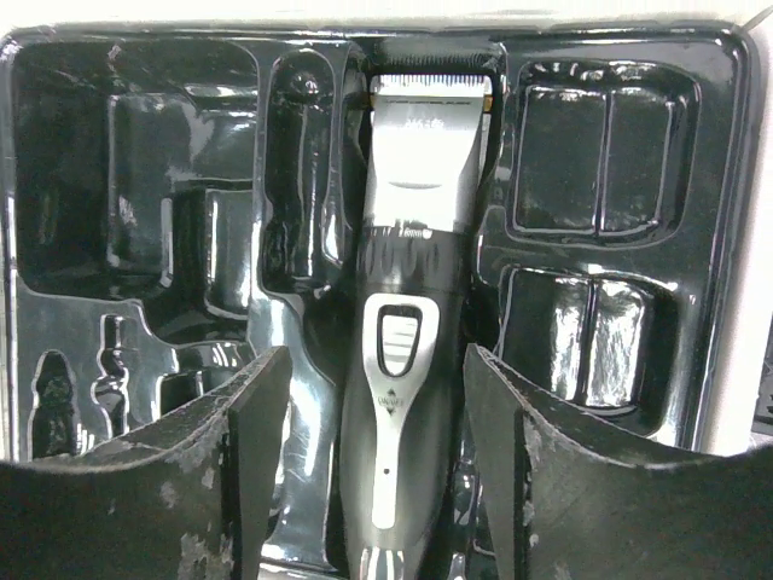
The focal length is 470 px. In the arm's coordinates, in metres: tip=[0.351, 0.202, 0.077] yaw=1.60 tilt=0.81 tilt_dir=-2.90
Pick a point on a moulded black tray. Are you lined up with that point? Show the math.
Moulded black tray: pixel (184, 168)
Spot straight below the gripper: (387, 348)
Error right in the image ~ -0.096 m
Error up in the image ~ 0.071 m
Image right, in the arm's axes = (cos(yaw), sin(yaw)) = (cos(1.60), sin(1.60)) = (-0.029, 1.000)
Image up, in the arm's axes = (-sin(yaw), cos(yaw)) = (-1.000, -0.029)
Move = error right * image right + error up * image up = -0.096 * (-0.029, 1.000) + 0.071 * (-1.000, -0.029) = (-0.068, -0.098) m
Target = tip + move = (0.351, 0.202) + (-0.068, -0.098) = (0.283, 0.104) m
Distance to move = sqrt((-0.068)**2 + (-0.098)**2) = 0.119 m
Lined up (within 0.02 m)? 0.119 >= 0.02, so no
